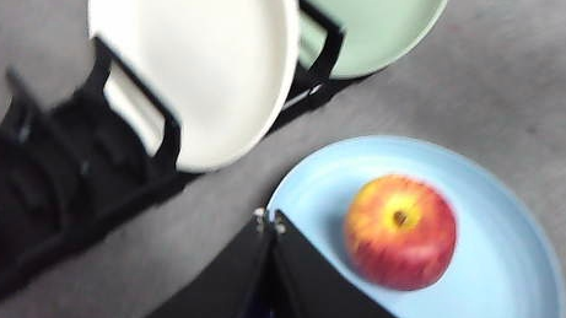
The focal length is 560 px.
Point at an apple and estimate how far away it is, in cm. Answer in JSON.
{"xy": [398, 232], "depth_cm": 34.5}
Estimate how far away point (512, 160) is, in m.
0.474
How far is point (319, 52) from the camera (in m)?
0.467
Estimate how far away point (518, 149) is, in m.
0.482
